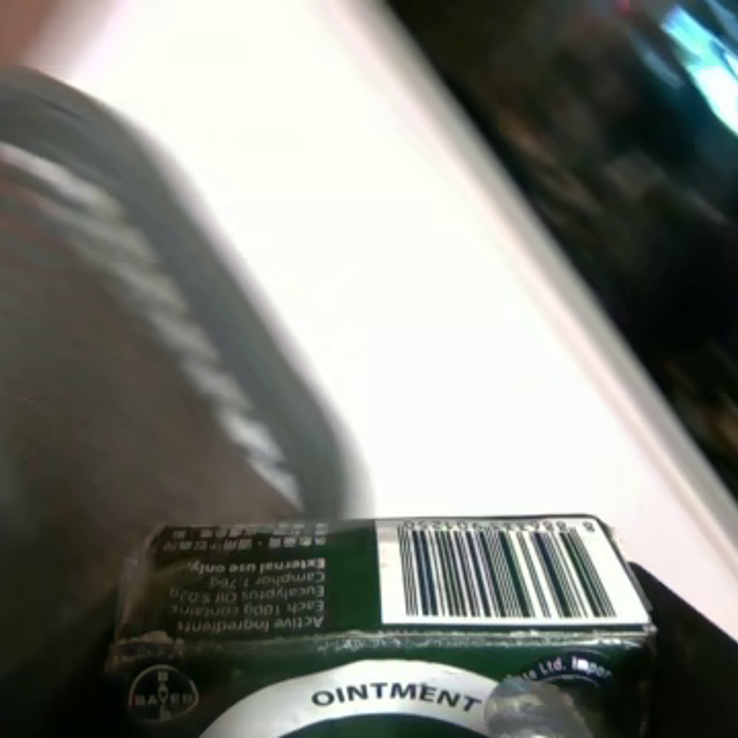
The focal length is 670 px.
Operator: The white barcode label near (474, 572) length?
a) 6 cm
b) 3 cm
c) 12 cm
Robot: b
